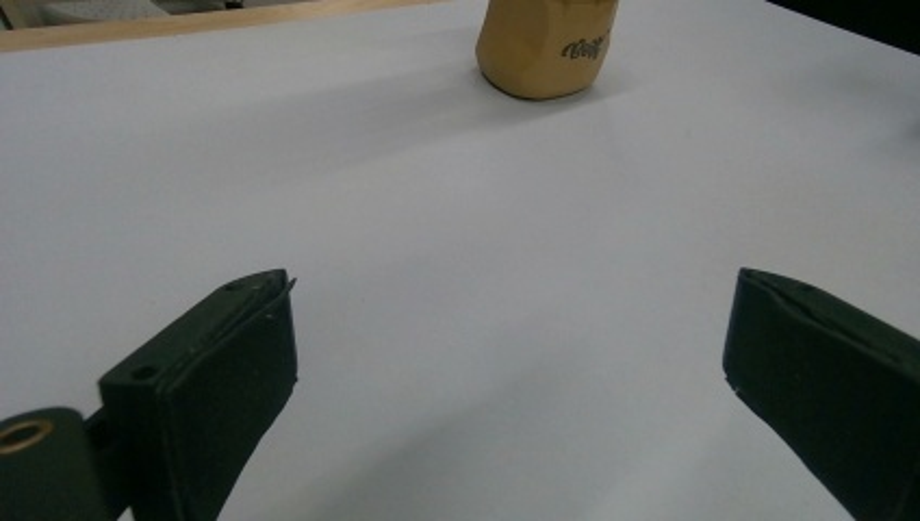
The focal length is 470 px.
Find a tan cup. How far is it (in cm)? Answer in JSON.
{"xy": [545, 37], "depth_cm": 27.0}
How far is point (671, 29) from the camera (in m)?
0.431
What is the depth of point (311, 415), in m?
0.141
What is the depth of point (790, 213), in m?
0.242
